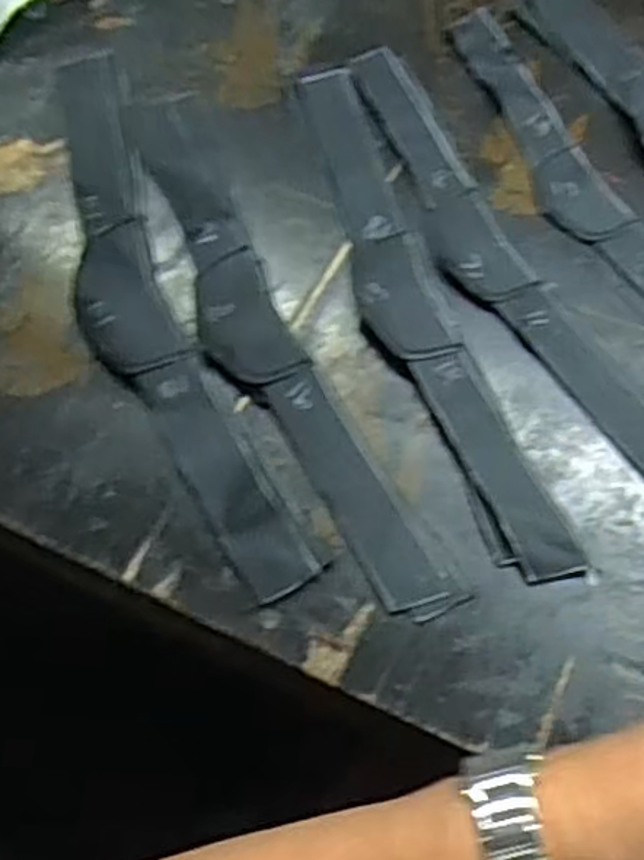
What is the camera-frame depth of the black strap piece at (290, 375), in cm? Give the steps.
Edges: (130, 109), (420, 620)
Actual size parallel to the image plane: about 27.3 cm
Size in pixels = sqrt((420 - 130)^2 + (620 - 109)^2) = 588 px
Focal length: about 880 px
Depth = focal length * actual size / size in pixels = 880 * 27.3 / 588 = 40.9 cm
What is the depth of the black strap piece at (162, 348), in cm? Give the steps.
Edges: (57, 69), (273, 599)
Actual size parallel to the image plane: about 27.0 cm
Size in pixels = sqrt((273 - 57)^2 + (599 - 69)^2) = 572 px
Depth = focal length * actual size / size in pixels = 880 * 27.0 / 572 = 41.5 cm
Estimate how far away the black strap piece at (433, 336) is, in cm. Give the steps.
Edges: (298, 79), (545, 583)
Actual size parallel to the image plane: about 26.7 cm
Size in pixels = sqrt((545 - 298)^2 + (583 - 79)^2) = 561 px
Depth = focal length * actual size / size in pixels = 880 * 26.7 / 561 = 41.9 cm
